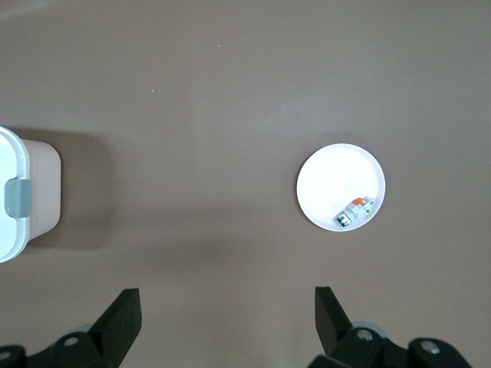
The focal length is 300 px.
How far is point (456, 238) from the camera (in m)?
0.643
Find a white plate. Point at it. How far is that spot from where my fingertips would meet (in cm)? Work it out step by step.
Where the fingertips would meet: pixel (227, 293), depth: about 16.4 cm
White plate: pixel (341, 172), depth: about 62.9 cm
Ahead = object depth - fingertip depth = 62.9 - 16.4 = 46.5 cm
Right of the fingertips: about 21.1 cm
Down from the fingertips: about -8.6 cm
Distance = sqrt(ahead^2 + right^2 + down^2) = sqrt(46.5^2 + 21.1^2 + (-8.6)^2) = 51.8 cm
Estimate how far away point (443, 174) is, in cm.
63.0
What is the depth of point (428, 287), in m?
0.655
